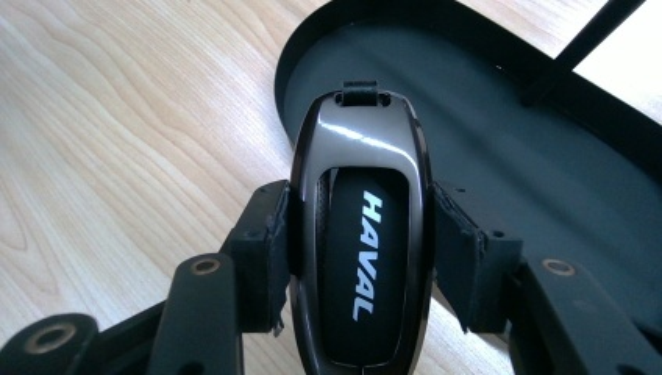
1. distance camera point (327, 214)
A: 0.084 m
B: 0.182 m
A
2. the depth at point (378, 211)?
A: 0.187 m
B: 0.124 m
C: 0.083 m
D: 0.055 m
C
3. distance camera point (483, 227)
A: 0.121 m
B: 0.070 m
C: 0.209 m
D: 0.361 m
B
4. In this picture, how far from the camera is point (447, 133)?
A: 0.057 m
B: 0.116 m
C: 0.234 m
C
5. Estimate how far from the lens point (416, 85) is.
A: 0.246 m
B: 0.123 m
C: 0.493 m
D: 0.062 m
A
6. which is deeper point (367, 202) or point (661, 192)
A: point (367, 202)
B: point (661, 192)
B
